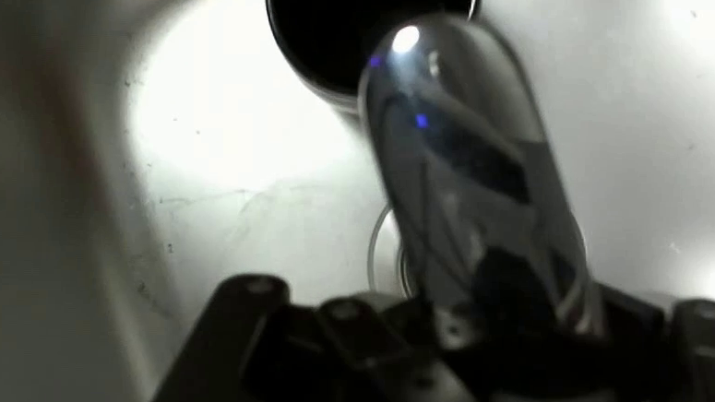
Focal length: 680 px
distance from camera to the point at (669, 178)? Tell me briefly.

Around 14.6 inches.

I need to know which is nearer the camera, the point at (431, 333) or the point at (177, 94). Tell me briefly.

Going with the point at (431, 333).

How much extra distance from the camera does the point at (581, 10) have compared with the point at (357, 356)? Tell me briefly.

It's 10.3 inches deeper.

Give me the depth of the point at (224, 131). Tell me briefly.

15.0 inches.

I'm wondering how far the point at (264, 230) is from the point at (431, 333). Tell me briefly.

About 10.6 inches.

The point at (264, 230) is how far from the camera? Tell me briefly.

Approximately 15.1 inches.

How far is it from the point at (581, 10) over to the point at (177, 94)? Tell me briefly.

Around 8.9 inches.

